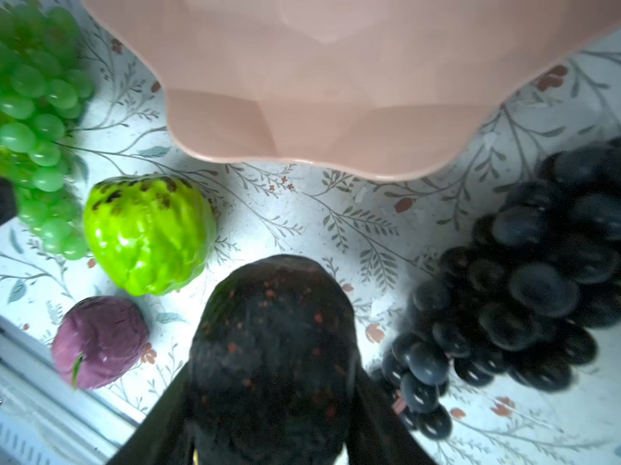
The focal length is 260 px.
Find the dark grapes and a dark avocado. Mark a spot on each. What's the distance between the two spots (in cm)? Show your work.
Dark grapes: at (519, 281), depth ≈ 10.1 cm
Dark avocado: at (273, 321), depth ≈ 7.1 cm
Offset across the image ≈ 9.5 cm
Depth offset = 10.1 - 7.1 = 3.0 cm
Straight-line distance = √(offset across the image² + depth offset²) = √(9.5² + 3.0²) = 10.0 cm
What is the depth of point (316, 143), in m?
0.120
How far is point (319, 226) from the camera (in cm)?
17.4
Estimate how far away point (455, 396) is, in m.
0.162
